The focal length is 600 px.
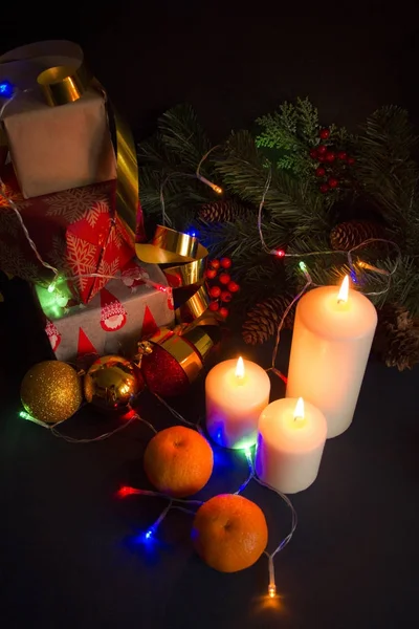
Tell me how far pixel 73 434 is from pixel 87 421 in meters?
0.03

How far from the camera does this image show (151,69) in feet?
3.30

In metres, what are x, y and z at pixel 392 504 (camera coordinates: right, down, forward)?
(0.25, 0.26, 0.83)

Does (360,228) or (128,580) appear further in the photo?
(360,228)

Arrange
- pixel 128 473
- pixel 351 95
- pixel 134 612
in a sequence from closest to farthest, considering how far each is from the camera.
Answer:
pixel 134 612, pixel 128 473, pixel 351 95

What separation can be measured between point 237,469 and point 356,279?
1.10 feet

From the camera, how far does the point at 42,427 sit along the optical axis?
3.02 feet

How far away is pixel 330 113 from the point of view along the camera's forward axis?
104 centimetres

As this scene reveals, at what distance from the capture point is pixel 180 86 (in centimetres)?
103

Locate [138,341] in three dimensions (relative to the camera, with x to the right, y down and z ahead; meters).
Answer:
(-0.12, 0.05, 1.01)

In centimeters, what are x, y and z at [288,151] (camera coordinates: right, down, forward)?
(14, -30, 109)

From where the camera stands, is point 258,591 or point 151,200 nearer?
point 258,591

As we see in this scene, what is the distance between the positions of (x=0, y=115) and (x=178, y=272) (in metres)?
0.36

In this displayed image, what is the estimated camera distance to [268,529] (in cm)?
80

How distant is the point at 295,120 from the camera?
40.7 inches

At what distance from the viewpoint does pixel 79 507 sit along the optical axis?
0.83 metres

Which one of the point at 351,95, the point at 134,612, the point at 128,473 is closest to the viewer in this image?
the point at 134,612

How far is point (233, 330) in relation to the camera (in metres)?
1.07

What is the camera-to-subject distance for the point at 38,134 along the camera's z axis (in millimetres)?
824

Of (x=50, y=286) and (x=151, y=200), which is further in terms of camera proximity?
(x=151, y=200)

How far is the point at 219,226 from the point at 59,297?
1.05 ft

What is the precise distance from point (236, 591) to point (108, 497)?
22 cm

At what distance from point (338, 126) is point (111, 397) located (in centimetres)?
61
